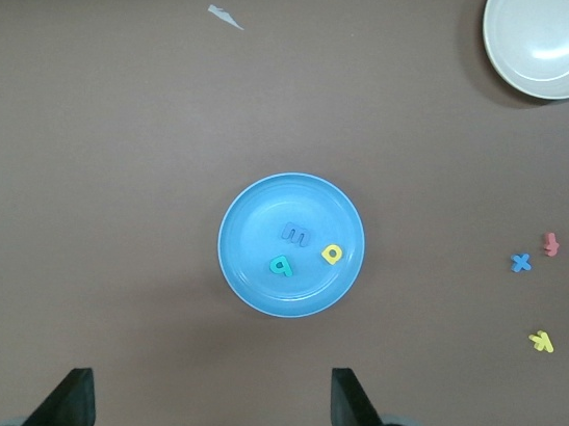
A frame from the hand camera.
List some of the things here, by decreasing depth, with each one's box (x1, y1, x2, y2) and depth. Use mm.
1. teal letter: [269, 256, 292, 277], 561 mm
2. yellow letter: [321, 244, 342, 265], 560 mm
3. blue plate: [217, 172, 365, 318], 560 mm
4. blue letter: [282, 222, 310, 247], 558 mm

